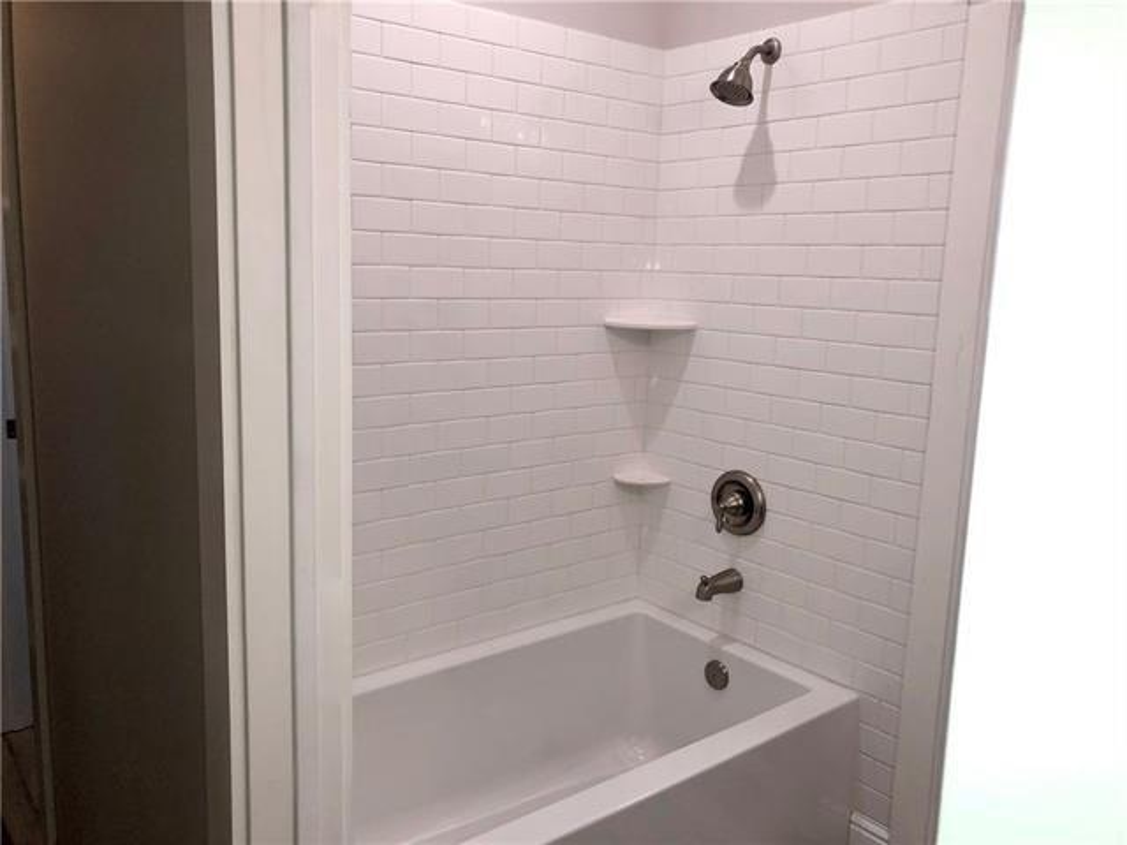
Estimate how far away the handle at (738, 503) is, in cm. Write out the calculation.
Edges: (738, 470), (738, 536)
Actual span ≈ 18.3 cm
Apparent span = 536 − 470 = 66 px
Focal length ≈ 910 px
Distance from the camera = focal length × actual span ÷ apparent span = 910 × 18.3 ÷ 66 = 252.3 cm
